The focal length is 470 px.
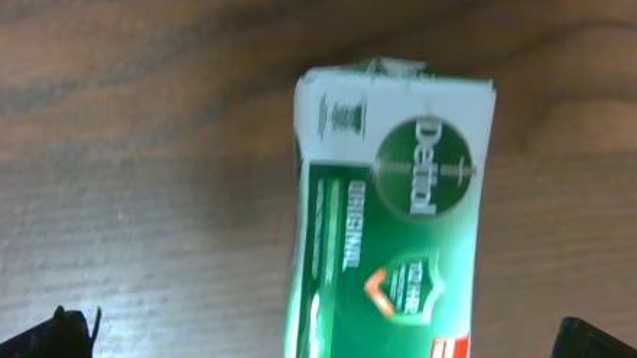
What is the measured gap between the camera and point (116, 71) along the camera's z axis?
0.144 meters

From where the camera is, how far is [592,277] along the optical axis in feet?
0.548

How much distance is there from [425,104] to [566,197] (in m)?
0.074

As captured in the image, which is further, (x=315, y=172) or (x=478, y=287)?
(x=478, y=287)

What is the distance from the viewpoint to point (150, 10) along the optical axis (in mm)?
143

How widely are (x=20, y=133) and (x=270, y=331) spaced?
101 millimetres

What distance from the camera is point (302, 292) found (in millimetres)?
128

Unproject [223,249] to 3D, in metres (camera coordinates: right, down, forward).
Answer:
(-0.031, 0.023, 0.153)

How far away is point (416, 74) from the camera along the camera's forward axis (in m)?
0.130

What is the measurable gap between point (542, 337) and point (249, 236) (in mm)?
111

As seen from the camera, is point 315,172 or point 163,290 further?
point 163,290

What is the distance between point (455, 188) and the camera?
0.414 ft

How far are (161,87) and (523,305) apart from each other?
0.143m

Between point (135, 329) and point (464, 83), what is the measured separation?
128 millimetres

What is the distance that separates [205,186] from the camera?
150mm

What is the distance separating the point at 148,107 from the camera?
14.6 cm

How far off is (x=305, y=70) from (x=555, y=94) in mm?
85

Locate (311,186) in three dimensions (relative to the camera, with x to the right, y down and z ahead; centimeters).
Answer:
(-0.2, 0.2, 12.5)

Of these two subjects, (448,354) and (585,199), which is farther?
(585,199)

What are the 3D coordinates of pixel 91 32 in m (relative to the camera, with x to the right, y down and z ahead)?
(-0.069, -0.045, 0.142)

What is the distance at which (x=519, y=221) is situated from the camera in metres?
0.162
